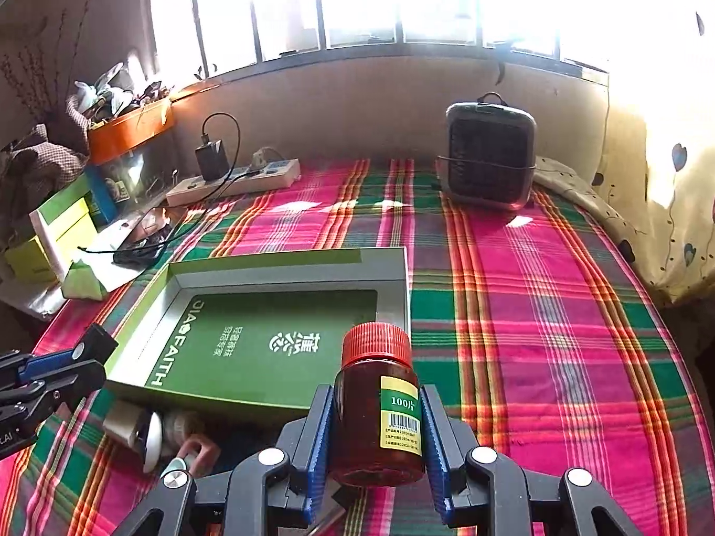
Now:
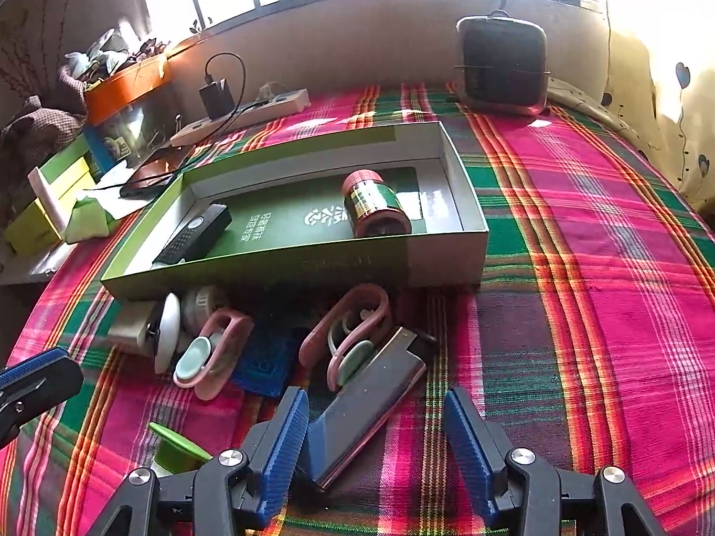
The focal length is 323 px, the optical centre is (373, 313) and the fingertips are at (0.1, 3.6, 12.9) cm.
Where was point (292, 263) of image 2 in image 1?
[252, 409]
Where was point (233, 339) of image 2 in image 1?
[204, 463]
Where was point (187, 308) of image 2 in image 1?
[167, 428]
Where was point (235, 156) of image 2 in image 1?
[217, 253]
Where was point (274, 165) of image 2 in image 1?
[249, 272]
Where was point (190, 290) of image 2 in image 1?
[170, 411]
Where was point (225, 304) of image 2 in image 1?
[198, 427]
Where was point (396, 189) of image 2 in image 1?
[353, 322]
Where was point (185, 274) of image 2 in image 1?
[167, 397]
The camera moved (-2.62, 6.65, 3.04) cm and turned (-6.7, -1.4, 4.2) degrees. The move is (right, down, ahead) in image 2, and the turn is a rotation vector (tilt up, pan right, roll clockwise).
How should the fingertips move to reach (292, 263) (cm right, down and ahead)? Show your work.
Match in image 1: (252, 409)
Lens distortion: too large to triangulate
Estimated depth ≈ 15.3 cm
Right of the camera = (x - centre x) · depth / focal length = (292 - 373) · 15.3 / 323 = -3.8 cm
Down from the camera = (y - centre y) · depth / focal length = (263 - 313) · 15.3 / 323 = -2.4 cm
Offset = (right, down, depth) - fingertips = (-3.8, -2.4, 15.3) - (0.1, 3.6, 12.9) = (-3.9, -6.0, 2.4) cm
Between the fingers? no
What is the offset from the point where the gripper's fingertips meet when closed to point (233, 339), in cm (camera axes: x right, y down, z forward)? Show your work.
Match in image 1: (204, 463)
Lens distortion: too large to triangulate
Estimated depth ≈ 14.5 cm
Right of the camera ≈ -6.7 cm
Down from the camera ≈ 1.2 cm
Offset = (right, down, depth) - fingertips = (-6.7, 1.2, 14.5) - (0.1, 3.6, 12.9) = (-6.8, -2.4, 1.6) cm
Between the fingers? no
